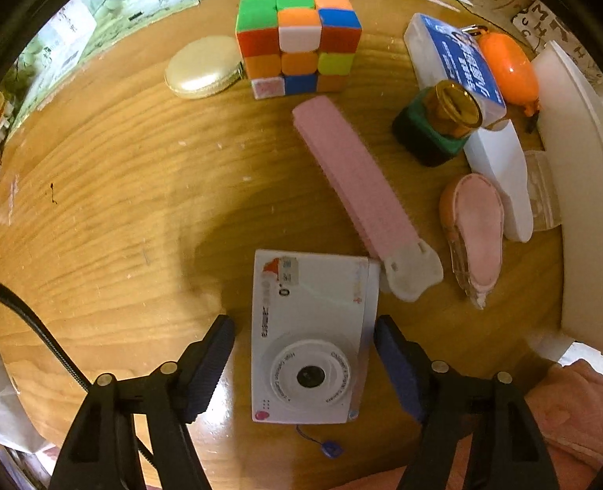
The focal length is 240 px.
Tell me the distance from the camera to the surface at column 147, row 173.
=> About 11.9 cm.
please estimate depth for the wooden table @ column 105, row 190
=> About 11.6 cm.
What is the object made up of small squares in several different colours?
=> A puzzle cube.
Camera distance of the green bottle @ column 435, row 127?
=> About 9.8 cm.
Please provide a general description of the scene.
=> A wooden surface holds a collection of small items, including a pale camera, a multicoloured puzzle cube, a round gold case and a long pink object with a whitish end. Further small items are gathered near a white container on the right. Two dark gripper fingers extend from the bottom edge on either side of the camera.
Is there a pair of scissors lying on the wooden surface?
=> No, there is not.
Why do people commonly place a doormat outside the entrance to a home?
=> A doormat allows people to wipe dirt and moisture from their shoes before they enter.
